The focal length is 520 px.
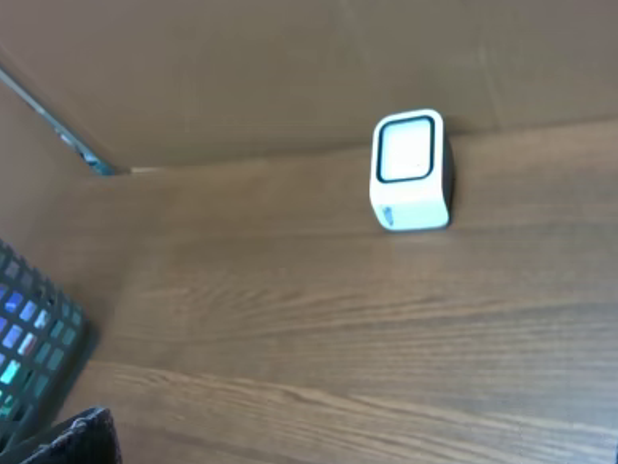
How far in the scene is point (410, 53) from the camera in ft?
2.075

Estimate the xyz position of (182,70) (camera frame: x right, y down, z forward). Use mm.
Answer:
(-188, -244, 814)

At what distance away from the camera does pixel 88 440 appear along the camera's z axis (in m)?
0.089

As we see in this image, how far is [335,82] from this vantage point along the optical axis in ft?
2.346

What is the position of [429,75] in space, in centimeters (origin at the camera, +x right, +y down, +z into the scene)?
(15.4, -19.8, 64.7)

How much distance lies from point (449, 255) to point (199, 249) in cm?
39.9

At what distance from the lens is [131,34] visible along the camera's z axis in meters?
0.792

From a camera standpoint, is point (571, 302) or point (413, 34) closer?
point (571, 302)

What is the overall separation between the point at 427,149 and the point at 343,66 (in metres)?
0.179

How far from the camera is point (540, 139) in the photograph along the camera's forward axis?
62.3cm

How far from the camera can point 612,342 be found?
437 millimetres

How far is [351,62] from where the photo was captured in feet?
2.224

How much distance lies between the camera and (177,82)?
83.8cm

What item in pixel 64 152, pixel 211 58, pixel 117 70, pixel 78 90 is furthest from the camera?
pixel 64 152

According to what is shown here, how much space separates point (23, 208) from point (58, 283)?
243 millimetres

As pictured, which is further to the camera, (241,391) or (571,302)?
(241,391)

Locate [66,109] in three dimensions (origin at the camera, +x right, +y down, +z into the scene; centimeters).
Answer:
(-44.9, -22.9, 102.1)

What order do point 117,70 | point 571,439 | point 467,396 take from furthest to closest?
point 117,70 → point 467,396 → point 571,439

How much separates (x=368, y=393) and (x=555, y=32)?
0.436 m

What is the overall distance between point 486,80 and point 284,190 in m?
0.335

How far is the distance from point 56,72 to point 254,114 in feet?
1.224

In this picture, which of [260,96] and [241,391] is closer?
[241,391]

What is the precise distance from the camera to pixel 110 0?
0.754 meters
